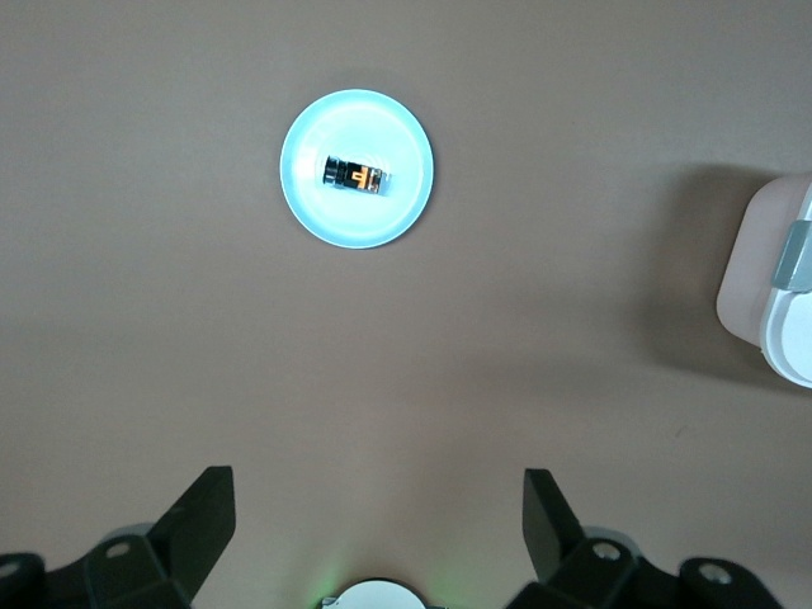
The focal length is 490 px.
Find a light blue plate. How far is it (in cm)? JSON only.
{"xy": [357, 126], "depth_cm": 58.7}
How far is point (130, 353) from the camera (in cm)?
66.4
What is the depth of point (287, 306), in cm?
64.2
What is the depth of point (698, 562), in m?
0.101
